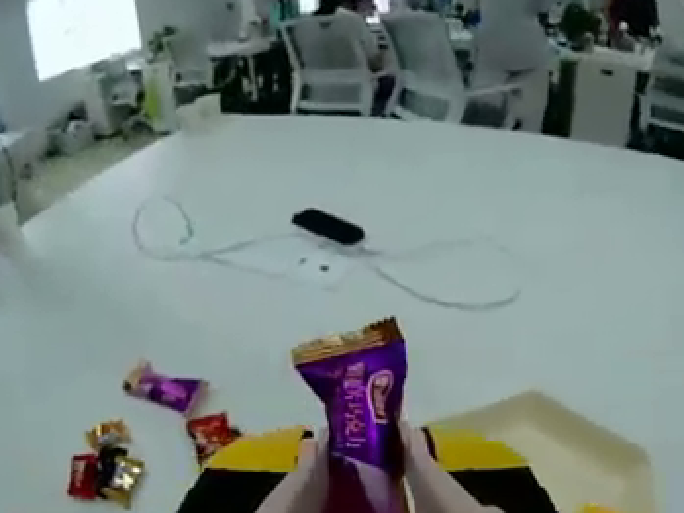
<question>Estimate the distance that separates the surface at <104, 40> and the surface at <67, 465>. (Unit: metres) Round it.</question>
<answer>About 5.5m.</answer>
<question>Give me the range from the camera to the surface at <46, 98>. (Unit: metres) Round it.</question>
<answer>About 3.7m.</answer>
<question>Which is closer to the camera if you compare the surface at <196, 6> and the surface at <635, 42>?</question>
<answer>The surface at <635, 42>.</answer>
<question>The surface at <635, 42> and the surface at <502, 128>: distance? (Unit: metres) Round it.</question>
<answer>About 2.2m.</answer>
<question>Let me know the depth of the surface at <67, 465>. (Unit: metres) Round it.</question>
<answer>About 0.3m.</answer>
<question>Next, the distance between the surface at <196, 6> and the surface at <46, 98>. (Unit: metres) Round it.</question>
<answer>About 2.6m.</answer>
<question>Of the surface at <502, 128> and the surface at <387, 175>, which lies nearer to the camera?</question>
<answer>The surface at <387, 175>.</answer>
